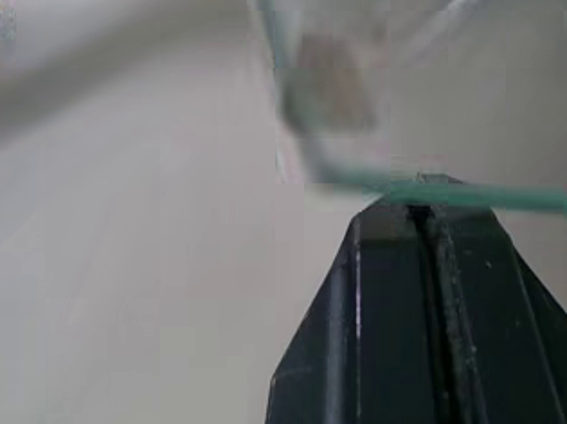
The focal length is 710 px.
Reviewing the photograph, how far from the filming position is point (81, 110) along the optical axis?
31.0cm

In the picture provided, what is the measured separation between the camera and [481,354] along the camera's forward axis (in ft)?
0.199

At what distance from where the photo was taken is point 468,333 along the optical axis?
0.206 ft

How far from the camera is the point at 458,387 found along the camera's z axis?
0.060m

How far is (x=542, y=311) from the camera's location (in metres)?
0.065
